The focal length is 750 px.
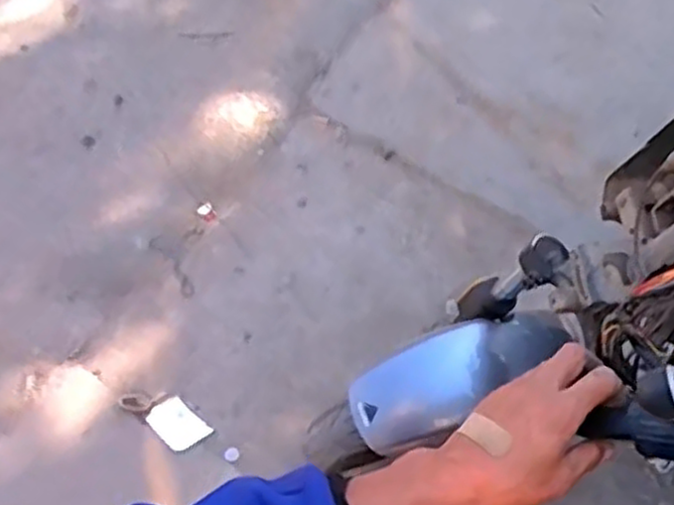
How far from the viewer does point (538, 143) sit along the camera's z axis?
1.39m

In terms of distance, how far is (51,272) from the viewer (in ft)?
4.58

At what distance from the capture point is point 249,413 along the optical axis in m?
1.19

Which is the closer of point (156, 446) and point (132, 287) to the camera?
point (156, 446)

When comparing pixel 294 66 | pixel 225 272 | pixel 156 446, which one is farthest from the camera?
pixel 294 66

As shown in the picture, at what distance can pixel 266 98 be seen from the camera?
1515 millimetres

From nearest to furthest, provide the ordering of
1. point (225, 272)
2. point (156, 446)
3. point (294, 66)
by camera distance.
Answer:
1. point (156, 446)
2. point (225, 272)
3. point (294, 66)

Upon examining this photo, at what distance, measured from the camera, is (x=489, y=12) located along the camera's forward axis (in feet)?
5.00

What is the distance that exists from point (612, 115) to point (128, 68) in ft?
3.03

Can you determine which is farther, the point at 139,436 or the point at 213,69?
the point at 213,69

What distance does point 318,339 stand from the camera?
4.125 feet

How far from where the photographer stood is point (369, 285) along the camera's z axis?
1.30m

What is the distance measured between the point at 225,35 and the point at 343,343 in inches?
28.14

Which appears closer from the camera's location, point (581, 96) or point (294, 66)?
point (581, 96)

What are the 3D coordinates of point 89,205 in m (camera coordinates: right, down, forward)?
(-0.427, -0.072, 1.453)

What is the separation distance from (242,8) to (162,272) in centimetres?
60.1

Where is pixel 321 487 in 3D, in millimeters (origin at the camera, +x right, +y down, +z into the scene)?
(-10, 149, 467)

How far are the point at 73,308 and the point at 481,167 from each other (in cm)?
73.4

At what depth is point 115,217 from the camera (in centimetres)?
143.2

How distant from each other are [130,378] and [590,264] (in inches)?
34.53

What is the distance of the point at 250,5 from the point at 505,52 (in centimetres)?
53.4

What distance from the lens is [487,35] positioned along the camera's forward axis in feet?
4.86

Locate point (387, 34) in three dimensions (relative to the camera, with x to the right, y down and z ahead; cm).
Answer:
(10.8, -41.6, 154.2)
